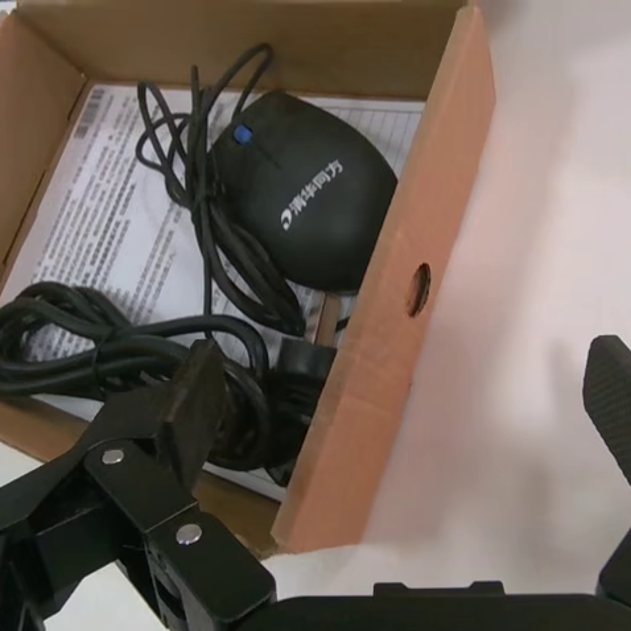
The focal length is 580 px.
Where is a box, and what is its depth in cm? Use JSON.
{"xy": [399, 49], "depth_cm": 19.5}
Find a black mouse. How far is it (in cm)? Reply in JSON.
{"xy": [305, 174], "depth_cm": 18.7}
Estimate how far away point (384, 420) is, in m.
0.182
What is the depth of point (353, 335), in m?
0.148
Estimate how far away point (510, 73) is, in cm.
21.0
